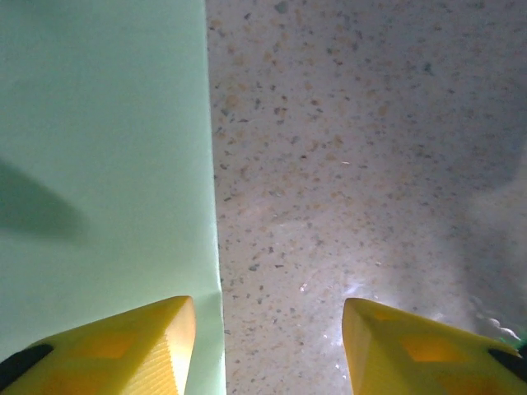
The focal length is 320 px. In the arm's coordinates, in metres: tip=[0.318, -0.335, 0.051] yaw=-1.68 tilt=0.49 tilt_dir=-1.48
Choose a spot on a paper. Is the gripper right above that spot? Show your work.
Paper: pixel (109, 218)
Going straight down, the gripper lands at: (224, 253)
Offset right in the image ≈ -0.037 m
Offset up in the image ≈ 0.023 m
Image right, in the arm's axes = (cos(yaw), sin(yaw)) = (cos(-1.68), sin(-1.68)) = (-0.109, -0.994)
Image up, in the arm's axes = (-sin(yaw), cos(yaw)) = (0.994, -0.109)
Move = offset right × image right + offset up × image up = -0.037 × (-0.109, -0.994) + 0.023 × (0.994, -0.109) = (0.027, 0.034) m
Target = tip + move = (0.318, -0.335) + (0.027, 0.034) = (0.345, -0.301) m
Distance to move = √(0.027² + 0.034²) = 0.043 m
Lined up (within 0.02 m)? 0.043 ≥ 0.02, so no
